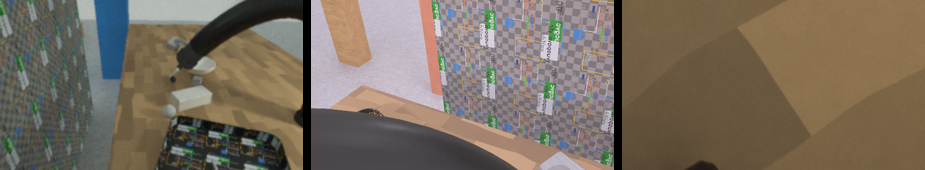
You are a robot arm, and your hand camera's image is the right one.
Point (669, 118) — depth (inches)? The camera is 5.3 in from point (669, 118).
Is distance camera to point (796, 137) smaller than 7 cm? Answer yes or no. no
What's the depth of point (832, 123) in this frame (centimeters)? I'd estimate 14.5 cm.
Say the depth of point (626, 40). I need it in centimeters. It's 13.6 cm away.
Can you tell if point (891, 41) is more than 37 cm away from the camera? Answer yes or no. no
